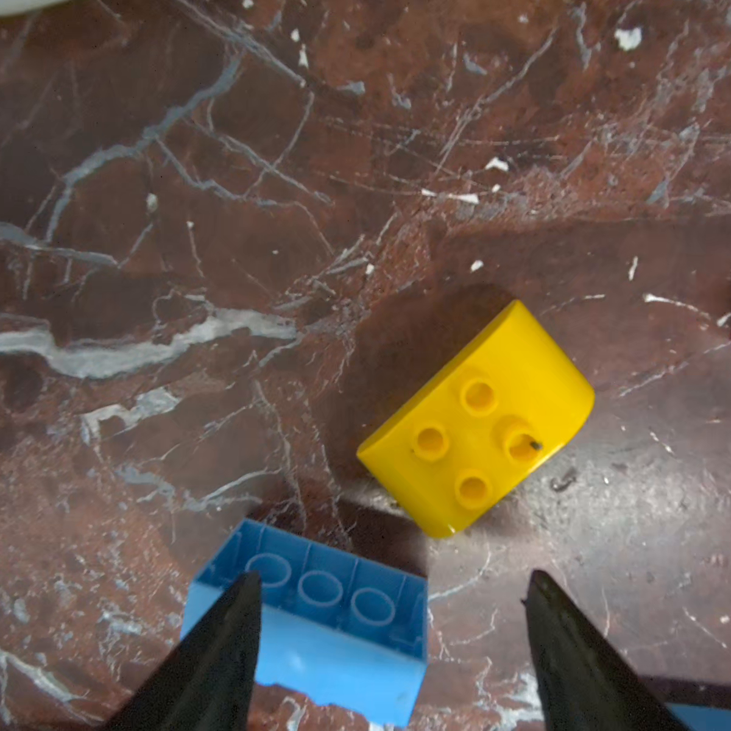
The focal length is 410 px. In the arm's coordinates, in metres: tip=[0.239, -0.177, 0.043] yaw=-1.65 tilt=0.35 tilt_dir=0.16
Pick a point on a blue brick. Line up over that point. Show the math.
Blue brick: pixel (343, 622)
Spot straight below the gripper: (398, 518)
Offset right in the image ~ -0.014 m
Offset up in the image ~ -0.018 m
Image right, in the arm's axes = (cos(yaw), sin(yaw)) = (cos(-1.65), sin(-1.65)) = (-0.079, -0.997)
Image up, in the arm's axes = (-sin(yaw), cos(yaw)) = (0.997, -0.079)
Move = offset right * image right + offset up * image up = -0.014 * (-0.079, -0.997) + (-0.018) * (0.997, -0.079) = (-0.017, 0.015) m
Goal = tip + move = (0.239, -0.177) + (-0.017, 0.015) = (0.222, -0.162) m
Distance to move = sqrt((-0.017)**2 + 0.015**2) = 0.023 m
Already lined up (within 0.02 m)? 0.023 >= 0.02, so no
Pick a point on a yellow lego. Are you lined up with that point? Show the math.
Yellow lego: pixel (505, 404)
Spot straight below the gripper: (398, 518)
Offset right in the image ~ 0.029 m
Offset up in the image ~ 0.039 m
Image right, in the arm's axes = (cos(yaw), sin(yaw)) = (cos(-1.65), sin(-1.65)) = (-0.079, -0.997)
Image up, in the arm's axes = (-sin(yaw), cos(yaw)) = (0.997, -0.079)
Move = offset right * image right + offset up * image up = 0.029 * (-0.079, -0.997) + 0.039 * (0.997, -0.079) = (0.037, -0.032) m
Goal = tip + move = (0.239, -0.177) + (0.037, -0.032) = (0.276, -0.209) m
Distance to move = sqrt(0.037**2 + (-0.032)**2) = 0.049 m
Lined up (within 0.02 m)? 0.049 >= 0.02, so no
